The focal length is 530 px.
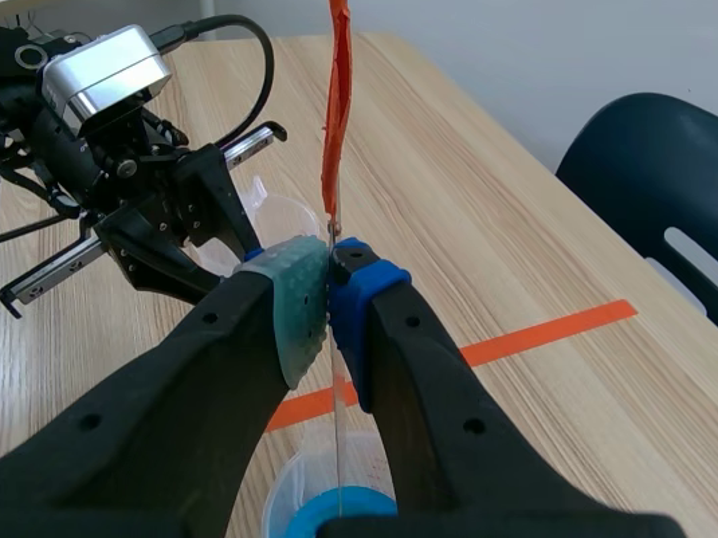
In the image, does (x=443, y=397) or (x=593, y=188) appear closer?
(x=443, y=397)

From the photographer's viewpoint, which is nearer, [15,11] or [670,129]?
[670,129]

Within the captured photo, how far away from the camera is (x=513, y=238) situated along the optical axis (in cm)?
55.0

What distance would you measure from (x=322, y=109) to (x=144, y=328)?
40.1cm

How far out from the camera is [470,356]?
0.437 metres

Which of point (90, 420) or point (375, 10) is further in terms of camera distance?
point (375, 10)

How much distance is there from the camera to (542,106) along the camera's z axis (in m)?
1.076

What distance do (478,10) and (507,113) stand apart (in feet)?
0.734

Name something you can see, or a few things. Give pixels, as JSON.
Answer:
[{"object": "plate", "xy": [332, 519]}, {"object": "beaker", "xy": [302, 526]}]

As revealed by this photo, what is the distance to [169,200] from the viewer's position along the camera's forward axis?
0.908ft

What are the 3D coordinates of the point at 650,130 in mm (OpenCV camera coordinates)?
(378, -179, 657)

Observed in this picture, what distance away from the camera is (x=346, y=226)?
54.1 centimetres

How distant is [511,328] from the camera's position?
46.3 cm

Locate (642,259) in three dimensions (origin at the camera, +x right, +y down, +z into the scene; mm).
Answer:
(299, -10, 541)

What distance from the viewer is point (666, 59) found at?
35.67 inches

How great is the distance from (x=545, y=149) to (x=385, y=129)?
23.21 inches

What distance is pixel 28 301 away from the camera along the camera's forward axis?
0.253 metres

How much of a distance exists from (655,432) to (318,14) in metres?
1.130
